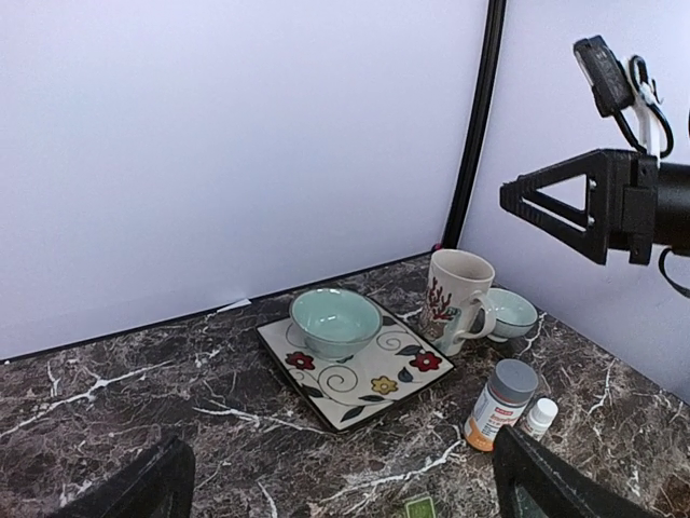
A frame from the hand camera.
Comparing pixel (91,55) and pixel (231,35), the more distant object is pixel (231,35).
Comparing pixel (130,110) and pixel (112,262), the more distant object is pixel (112,262).
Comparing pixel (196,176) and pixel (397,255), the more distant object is pixel (397,255).
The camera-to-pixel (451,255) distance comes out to 52.6 centimetres.
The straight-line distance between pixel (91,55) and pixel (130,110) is 9.1 centimetres.
